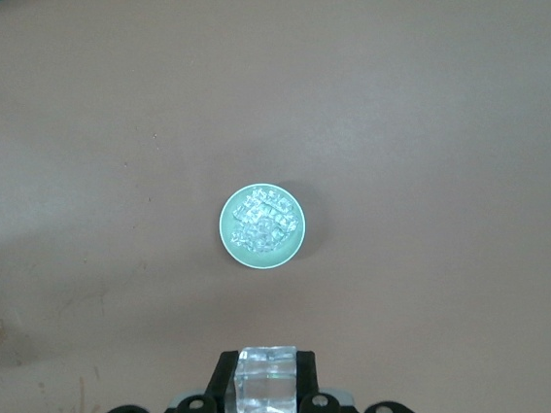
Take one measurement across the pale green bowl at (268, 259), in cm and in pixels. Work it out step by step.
Physical size ≈ 13.4 cm
Edges: (220, 226), (304, 226)
Size in pixels = 304 - 220 = 84 px
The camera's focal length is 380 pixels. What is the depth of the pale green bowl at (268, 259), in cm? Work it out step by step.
Depth = focal length * physical size / size in pixels = 380 * 13.4 / 84 = 60.6 cm
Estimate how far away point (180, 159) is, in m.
0.624
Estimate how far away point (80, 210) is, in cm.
63.9
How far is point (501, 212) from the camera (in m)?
0.629
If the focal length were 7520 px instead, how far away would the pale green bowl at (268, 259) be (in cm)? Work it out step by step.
Depth = focal length * physical size / size in pixels = 7520 * 13.4 / 84 = 1199.6 cm
